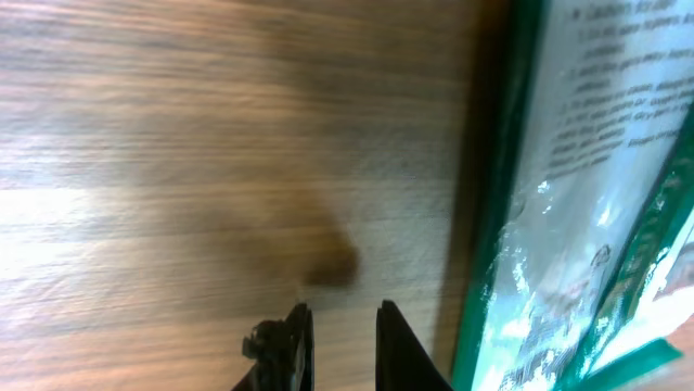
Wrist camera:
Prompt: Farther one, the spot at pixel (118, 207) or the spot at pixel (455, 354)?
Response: the spot at pixel (455, 354)

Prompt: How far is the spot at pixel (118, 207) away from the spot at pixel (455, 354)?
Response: about 12.6 cm

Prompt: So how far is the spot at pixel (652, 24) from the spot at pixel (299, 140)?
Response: about 7.8 cm

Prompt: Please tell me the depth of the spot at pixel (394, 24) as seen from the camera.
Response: about 6.8 cm

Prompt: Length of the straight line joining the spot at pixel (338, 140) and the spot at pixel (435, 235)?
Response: about 4.4 cm

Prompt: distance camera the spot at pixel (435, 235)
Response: about 10.2 cm

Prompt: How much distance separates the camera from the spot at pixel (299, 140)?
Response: about 7.5 cm

